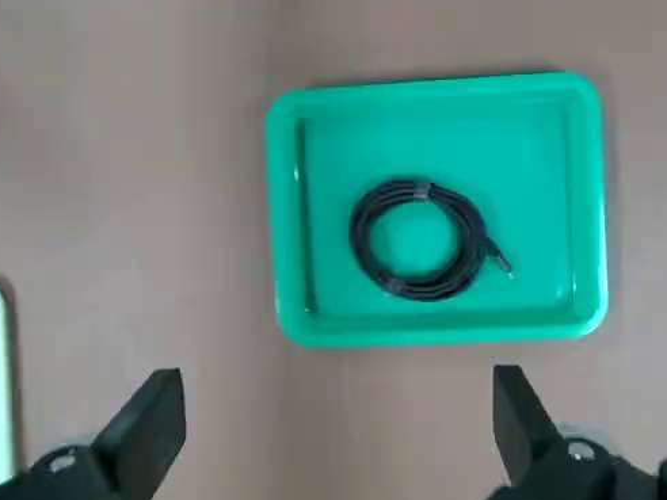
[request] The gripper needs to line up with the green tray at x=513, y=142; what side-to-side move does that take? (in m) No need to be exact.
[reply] Right by 0.15 m.
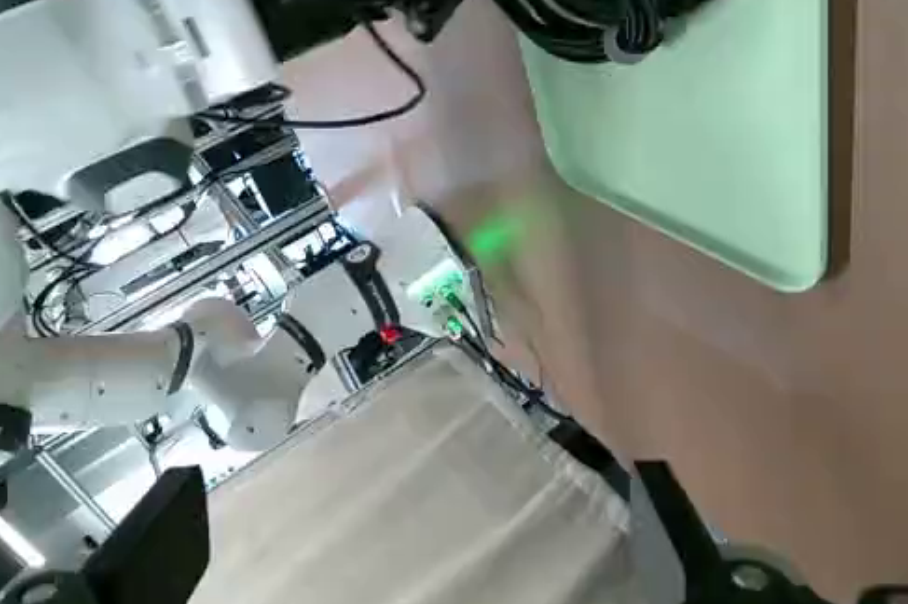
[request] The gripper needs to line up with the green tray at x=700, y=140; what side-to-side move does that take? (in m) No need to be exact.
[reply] Right by 0.16 m.
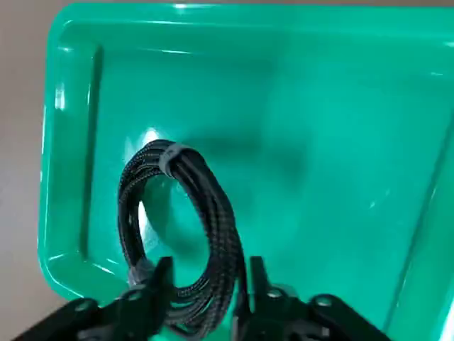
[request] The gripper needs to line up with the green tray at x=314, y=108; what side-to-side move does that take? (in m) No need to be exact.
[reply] Right by 0.07 m.
